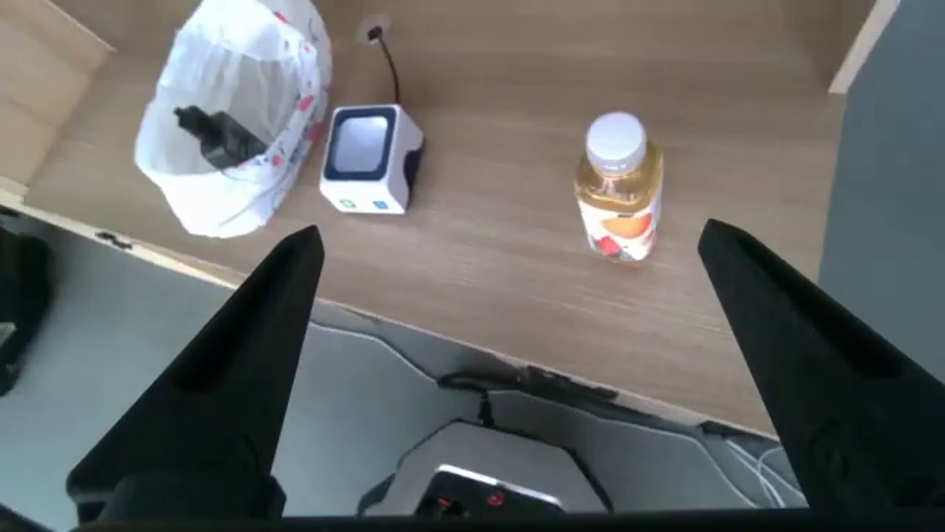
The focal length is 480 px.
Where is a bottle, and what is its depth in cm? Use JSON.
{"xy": [617, 185], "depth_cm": 34.3}
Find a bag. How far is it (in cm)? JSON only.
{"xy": [247, 68], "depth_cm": 72.8}
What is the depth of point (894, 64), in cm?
109.1
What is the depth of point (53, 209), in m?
0.802
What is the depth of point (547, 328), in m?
0.479
